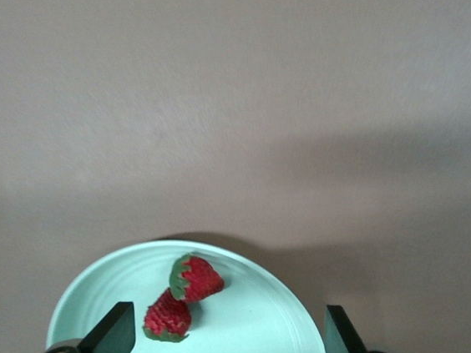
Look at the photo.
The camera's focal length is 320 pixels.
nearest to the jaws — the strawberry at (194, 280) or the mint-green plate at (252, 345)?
the strawberry
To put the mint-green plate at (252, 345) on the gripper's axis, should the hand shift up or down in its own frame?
down
